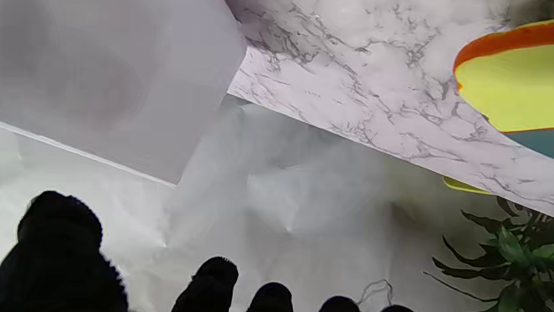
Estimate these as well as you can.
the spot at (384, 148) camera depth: 538 millimeters.
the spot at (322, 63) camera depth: 356 millimeters.
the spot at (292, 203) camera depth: 887 millimeters.
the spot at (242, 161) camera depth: 927 millimeters.
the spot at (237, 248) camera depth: 860 millimeters.
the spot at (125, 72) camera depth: 218 millimeters.
